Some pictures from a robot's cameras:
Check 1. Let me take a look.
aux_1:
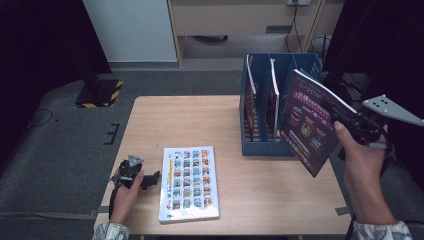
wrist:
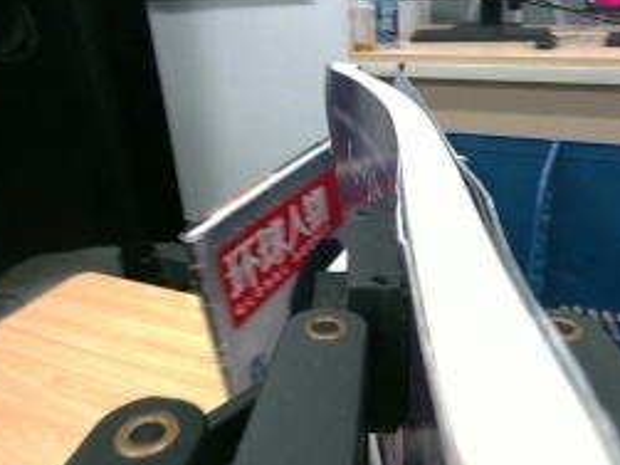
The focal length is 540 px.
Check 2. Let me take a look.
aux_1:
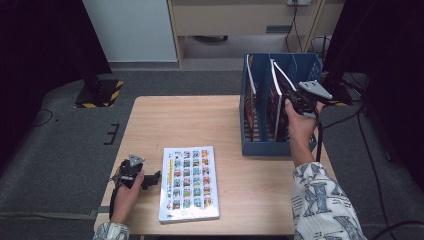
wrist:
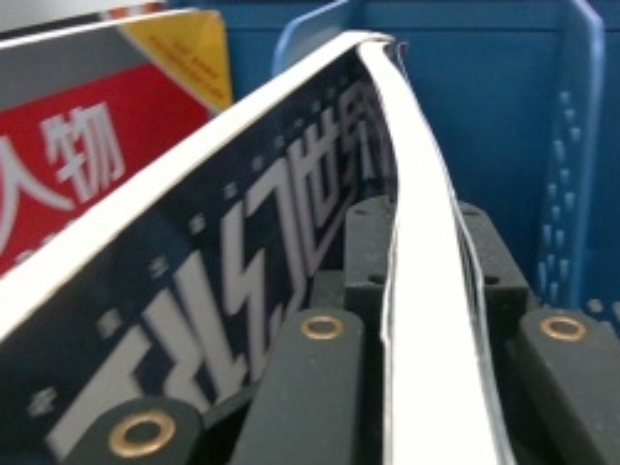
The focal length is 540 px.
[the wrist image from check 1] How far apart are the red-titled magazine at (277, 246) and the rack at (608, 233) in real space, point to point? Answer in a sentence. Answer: It's about 23.8 centimeters.
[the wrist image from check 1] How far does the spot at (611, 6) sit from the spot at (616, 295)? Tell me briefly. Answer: About 148.0 centimeters.
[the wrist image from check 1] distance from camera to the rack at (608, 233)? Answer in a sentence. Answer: It's 36.9 centimeters away.
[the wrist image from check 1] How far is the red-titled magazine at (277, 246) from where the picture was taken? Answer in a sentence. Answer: It's 34.3 centimeters away.
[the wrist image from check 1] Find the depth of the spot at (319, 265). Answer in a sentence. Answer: That's 39.3 centimeters.
